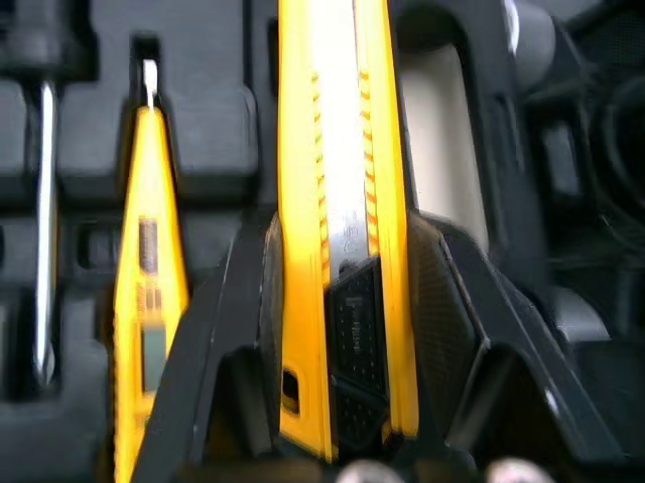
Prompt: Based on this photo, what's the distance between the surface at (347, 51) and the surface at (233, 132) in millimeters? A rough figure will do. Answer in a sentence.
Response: The surface at (233, 132) lies at a distance from the surface at (347, 51) of about 36 millimeters.

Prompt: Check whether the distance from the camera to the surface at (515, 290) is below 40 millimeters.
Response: No

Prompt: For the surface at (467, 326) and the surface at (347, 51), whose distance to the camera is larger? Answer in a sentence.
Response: Checking the surface at (467, 326) against the surface at (347, 51), the farther from the camera turns out to be the surface at (347, 51).

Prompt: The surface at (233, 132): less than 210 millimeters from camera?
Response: Yes

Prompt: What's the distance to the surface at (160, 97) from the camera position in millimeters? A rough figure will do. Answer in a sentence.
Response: Looking through the camera, the surface at (160, 97) is about 109 millimeters away.

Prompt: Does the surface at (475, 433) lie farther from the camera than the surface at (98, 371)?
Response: No

